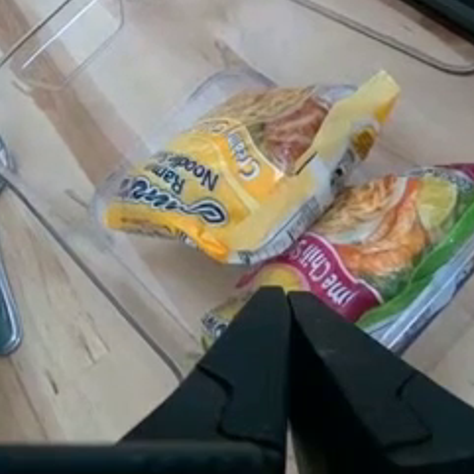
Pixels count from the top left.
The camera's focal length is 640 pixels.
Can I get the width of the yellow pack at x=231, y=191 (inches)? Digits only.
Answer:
4.6
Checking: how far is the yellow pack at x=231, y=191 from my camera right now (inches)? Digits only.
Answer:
10.8
